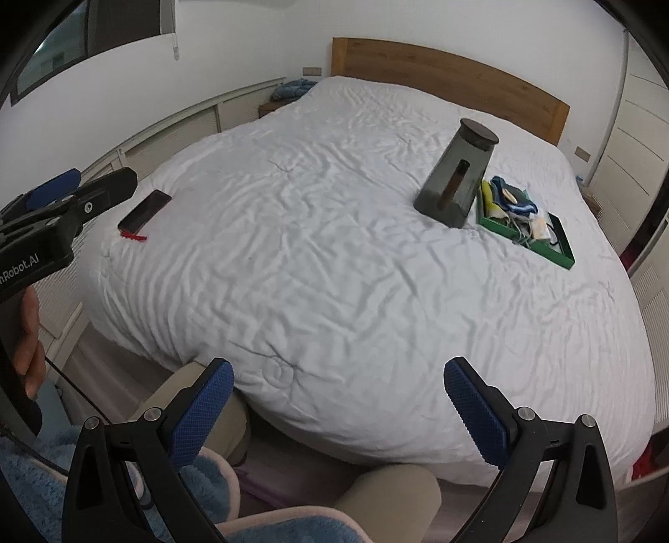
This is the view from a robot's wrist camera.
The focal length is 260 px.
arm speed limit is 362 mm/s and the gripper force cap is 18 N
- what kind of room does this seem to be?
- a bedroom
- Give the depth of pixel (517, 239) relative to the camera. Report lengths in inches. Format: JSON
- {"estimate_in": 19.7}
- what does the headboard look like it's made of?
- wood
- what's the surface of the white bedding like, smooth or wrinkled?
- wrinkled
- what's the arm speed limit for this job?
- 362 mm/s
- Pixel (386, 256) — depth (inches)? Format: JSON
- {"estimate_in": 17.2}
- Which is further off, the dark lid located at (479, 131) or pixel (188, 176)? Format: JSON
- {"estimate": "pixel (188, 176)"}
